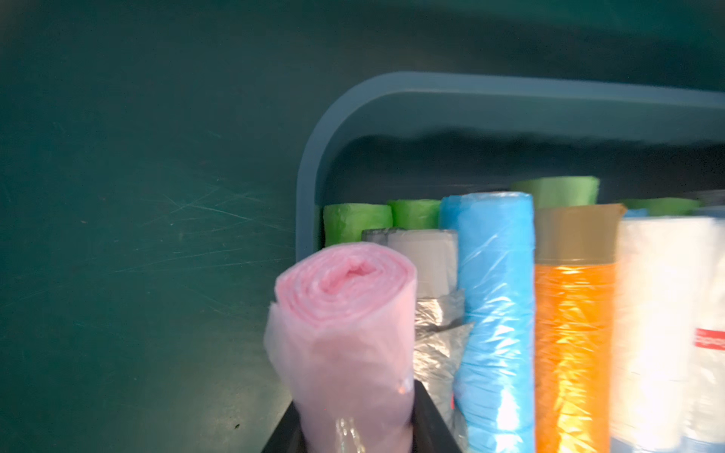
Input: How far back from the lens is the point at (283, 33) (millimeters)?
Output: 164
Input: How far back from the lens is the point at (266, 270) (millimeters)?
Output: 177
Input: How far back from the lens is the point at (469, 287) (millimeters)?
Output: 117
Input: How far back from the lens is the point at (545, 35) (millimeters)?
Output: 188
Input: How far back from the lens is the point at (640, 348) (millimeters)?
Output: 128
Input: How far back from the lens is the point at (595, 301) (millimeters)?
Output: 121
